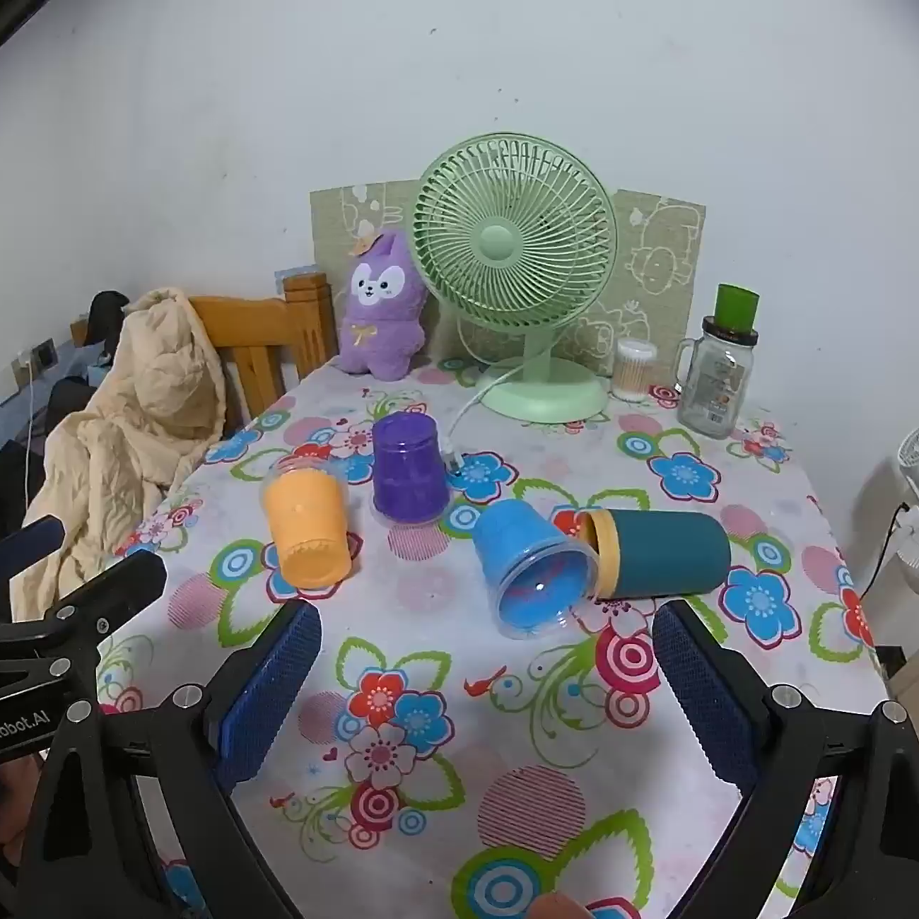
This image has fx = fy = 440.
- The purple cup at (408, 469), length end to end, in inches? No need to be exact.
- 4 in.
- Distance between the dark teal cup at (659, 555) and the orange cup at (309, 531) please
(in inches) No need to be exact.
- 10 in.
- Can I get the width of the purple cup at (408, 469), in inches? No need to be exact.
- 2 in.
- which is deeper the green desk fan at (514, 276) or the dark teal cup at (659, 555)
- The green desk fan.
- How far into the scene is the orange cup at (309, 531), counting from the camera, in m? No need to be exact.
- 0.29 m.
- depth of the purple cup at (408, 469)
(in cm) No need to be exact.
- 34 cm.
